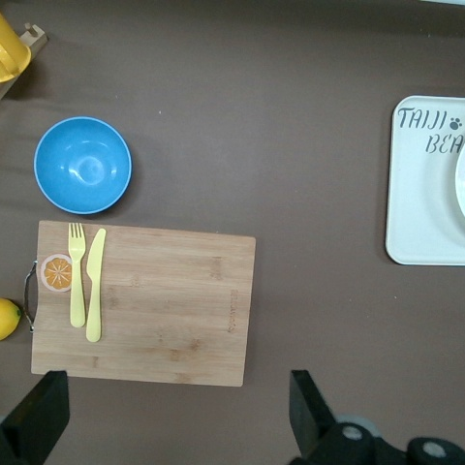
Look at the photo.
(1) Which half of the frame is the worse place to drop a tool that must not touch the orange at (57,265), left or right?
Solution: left
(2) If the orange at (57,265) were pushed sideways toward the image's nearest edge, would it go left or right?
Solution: left
